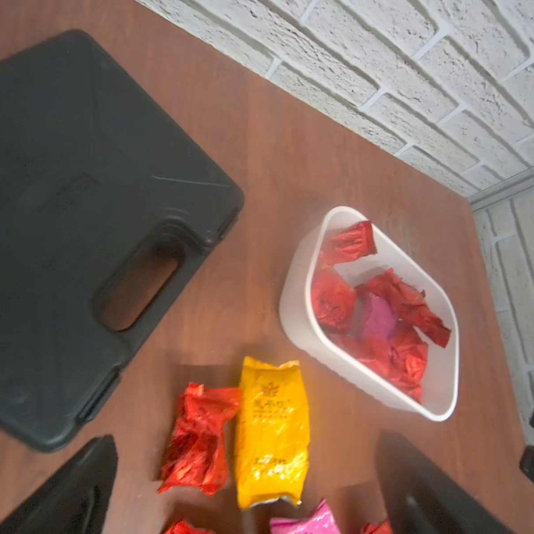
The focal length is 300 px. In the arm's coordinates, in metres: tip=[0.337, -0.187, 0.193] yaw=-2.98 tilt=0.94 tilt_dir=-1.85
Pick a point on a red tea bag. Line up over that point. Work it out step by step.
Red tea bag: pixel (194, 460)
Where the gripper would land: (135, 414)
Offset right in the image: about 0.042 m
Offset up in the image: about -0.031 m
Image right, in the arm's axes = (cos(yaw), sin(yaw)) = (cos(-2.98), sin(-2.98)) = (-0.987, -0.161)
Image up, in the arm's axes = (-sin(yaw), cos(yaw)) = (0.161, -0.987)
Move = offset right * image right + offset up * image up = 0.042 * (-0.987, -0.161) + (-0.031) * (0.161, -0.987) = (-0.046, 0.024) m
Goal = tip + move = (0.337, -0.187) + (-0.046, 0.024) = (0.291, -0.163) m
Distance to move = sqrt((-0.046)^2 + 0.024^2) = 0.052 m
Lined up to begin with (within 0.02 m)? 0.052 >= 0.02, so no
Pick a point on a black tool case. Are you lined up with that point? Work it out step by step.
Black tool case: pixel (4, 192)
Where the gripper would land: (135, 414)
Offset right in the image: about -0.105 m
Offset up in the image: about 0.122 m
Image right, in the arm's axes = (cos(yaw), sin(yaw)) = (cos(-2.98), sin(-2.98)) = (-0.987, -0.161)
Image up, in the arm's axes = (-sin(yaw), cos(yaw)) = (0.161, -0.987)
Move = offset right * image right + offset up * image up = -0.105 * (-0.987, -0.161) + 0.122 * (0.161, -0.987) = (0.123, -0.104) m
Goal = tip + move = (0.337, -0.187) + (0.123, -0.104) = (0.460, -0.291) m
Distance to move = sqrt(0.123^2 + (-0.104)^2) = 0.161 m
Lined up (within 0.02 m)? 0.161 >= 0.02, so no
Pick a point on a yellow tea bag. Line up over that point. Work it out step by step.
Yellow tea bag: pixel (271, 451)
Where the gripper would land: (135, 414)
Offset right in the image: about 0.104 m
Offset up in the image: about -0.029 m
Image right, in the arm's axes = (cos(yaw), sin(yaw)) = (cos(-2.98), sin(-2.98)) = (-0.987, -0.161)
Image up, in the arm's axes = (-sin(yaw), cos(yaw)) = (0.161, -0.987)
Move = offset right * image right + offset up * image up = 0.104 * (-0.987, -0.161) + (-0.029) * (0.161, -0.987) = (-0.107, 0.012) m
Goal = tip + move = (0.337, -0.187) + (-0.107, 0.012) = (0.230, -0.175) m
Distance to move = sqrt((-0.107)^2 + 0.012^2) = 0.108 m
Lined up to begin with (within 0.02 m)? 0.108 >= 0.02, so no
